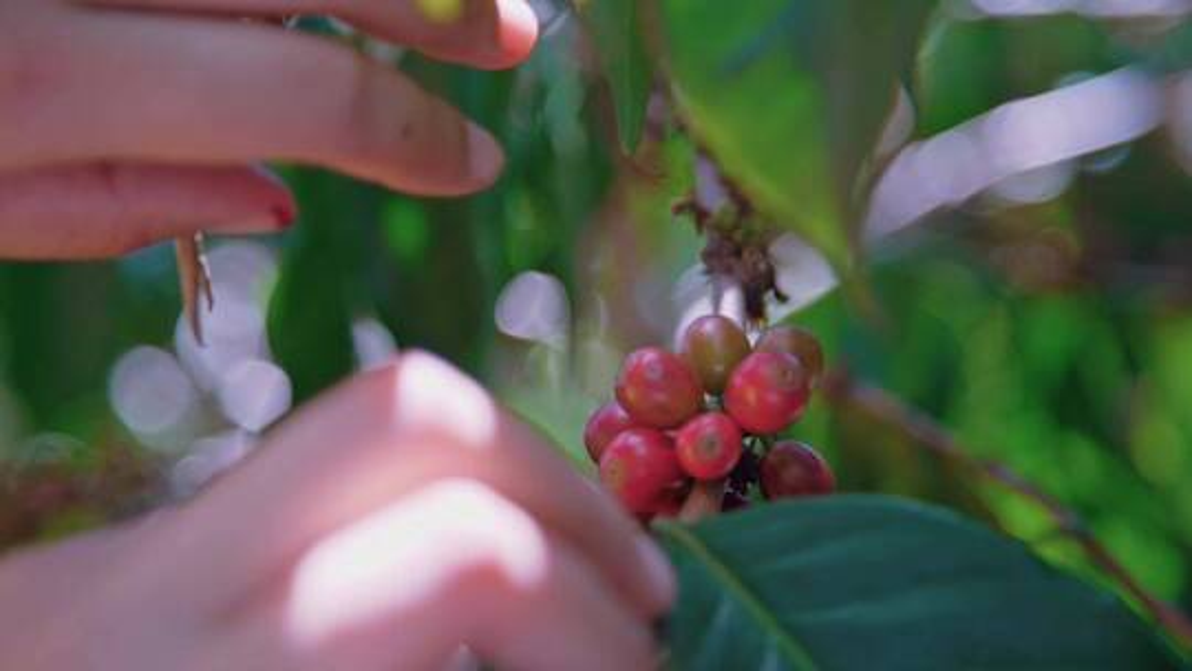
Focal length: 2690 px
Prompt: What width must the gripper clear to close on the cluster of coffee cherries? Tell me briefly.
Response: Just about 3.8 centimeters.

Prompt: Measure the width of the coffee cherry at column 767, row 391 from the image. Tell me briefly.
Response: Looks like 1.3 centimeters.

